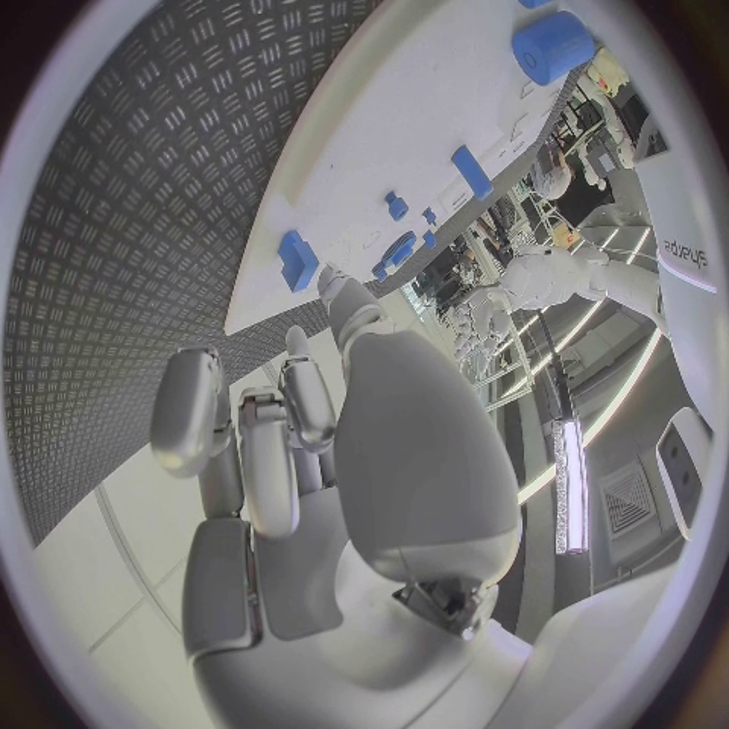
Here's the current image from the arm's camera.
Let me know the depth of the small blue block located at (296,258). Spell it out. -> Eleven centimetres.
